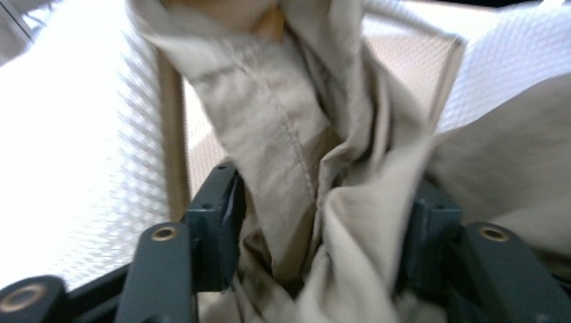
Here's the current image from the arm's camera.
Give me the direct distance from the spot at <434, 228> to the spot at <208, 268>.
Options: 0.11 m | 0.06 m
0.06 m
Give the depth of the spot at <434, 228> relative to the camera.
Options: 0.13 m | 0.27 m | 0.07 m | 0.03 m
0.07 m
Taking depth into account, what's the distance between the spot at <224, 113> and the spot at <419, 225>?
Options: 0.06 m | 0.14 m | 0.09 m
0.06 m
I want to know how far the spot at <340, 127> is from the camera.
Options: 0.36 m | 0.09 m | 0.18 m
0.09 m
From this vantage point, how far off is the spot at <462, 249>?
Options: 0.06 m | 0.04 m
0.06 m
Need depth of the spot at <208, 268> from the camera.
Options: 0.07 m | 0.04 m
0.07 m
